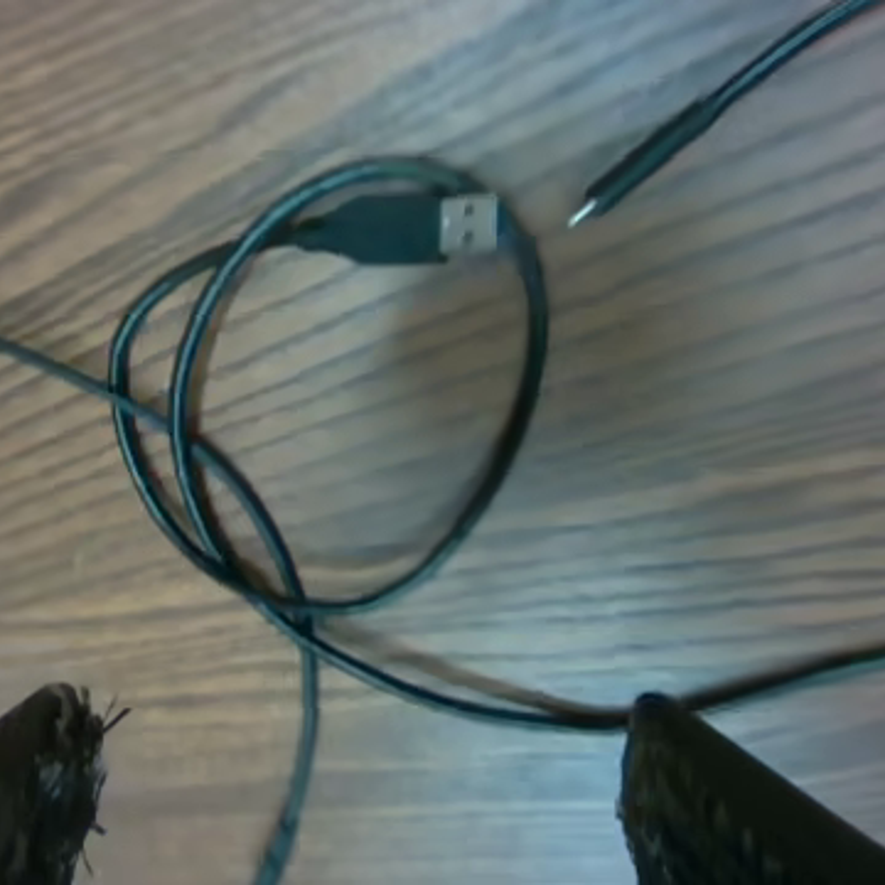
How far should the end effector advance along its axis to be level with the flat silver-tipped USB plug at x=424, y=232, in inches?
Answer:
about 4.8 inches
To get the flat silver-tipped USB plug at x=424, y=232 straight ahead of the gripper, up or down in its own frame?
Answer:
up
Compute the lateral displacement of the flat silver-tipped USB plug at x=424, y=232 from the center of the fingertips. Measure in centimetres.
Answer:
right 1.2 centimetres
